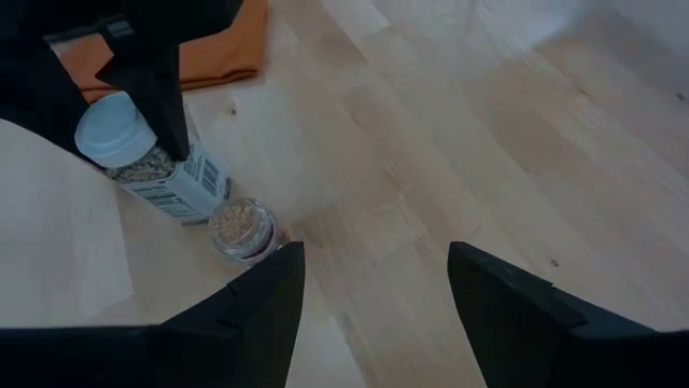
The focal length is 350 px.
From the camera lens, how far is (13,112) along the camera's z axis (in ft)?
0.57

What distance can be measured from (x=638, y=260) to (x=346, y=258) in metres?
0.19

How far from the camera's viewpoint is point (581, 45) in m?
0.31

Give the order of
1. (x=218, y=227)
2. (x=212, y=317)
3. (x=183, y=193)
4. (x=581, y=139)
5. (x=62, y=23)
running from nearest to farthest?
(x=212, y=317), (x=62, y=23), (x=218, y=227), (x=183, y=193), (x=581, y=139)

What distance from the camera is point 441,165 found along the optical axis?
27.3 cm

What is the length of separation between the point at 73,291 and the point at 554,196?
37.0 centimetres

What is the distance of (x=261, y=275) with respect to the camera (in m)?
0.08

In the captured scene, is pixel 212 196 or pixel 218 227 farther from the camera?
pixel 212 196

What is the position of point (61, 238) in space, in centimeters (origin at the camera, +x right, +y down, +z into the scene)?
(-24.4, 3.7, 29.3)

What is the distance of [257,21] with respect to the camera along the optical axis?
36.2cm

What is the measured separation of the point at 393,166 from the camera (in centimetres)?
27.8

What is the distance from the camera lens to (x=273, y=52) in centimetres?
35.7

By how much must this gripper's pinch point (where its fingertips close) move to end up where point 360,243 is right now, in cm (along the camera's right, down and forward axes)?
(-0.3, 1.6, 14.5)

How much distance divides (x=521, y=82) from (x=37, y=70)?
1.101 ft

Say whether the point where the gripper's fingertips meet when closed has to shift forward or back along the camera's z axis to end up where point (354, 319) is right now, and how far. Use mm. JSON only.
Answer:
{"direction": "forward", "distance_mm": 122}

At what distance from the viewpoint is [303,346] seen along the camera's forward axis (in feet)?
0.75

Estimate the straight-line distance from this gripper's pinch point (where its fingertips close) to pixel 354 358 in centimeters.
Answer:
14.1

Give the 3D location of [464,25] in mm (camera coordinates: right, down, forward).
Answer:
(112, -164, 337)

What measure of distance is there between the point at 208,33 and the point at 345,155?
15.7 cm

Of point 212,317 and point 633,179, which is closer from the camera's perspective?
point 212,317

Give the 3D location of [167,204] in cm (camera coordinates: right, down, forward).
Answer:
(-12.7, 0.6, 24.3)

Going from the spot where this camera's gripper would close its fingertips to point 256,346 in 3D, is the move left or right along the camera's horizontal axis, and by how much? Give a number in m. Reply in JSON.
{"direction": "left", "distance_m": 0.028}

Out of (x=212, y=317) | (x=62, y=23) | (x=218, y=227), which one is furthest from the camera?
(x=218, y=227)

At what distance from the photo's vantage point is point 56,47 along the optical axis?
0.39m

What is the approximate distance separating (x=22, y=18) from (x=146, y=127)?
6.6cm

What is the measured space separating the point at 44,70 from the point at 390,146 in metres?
0.23
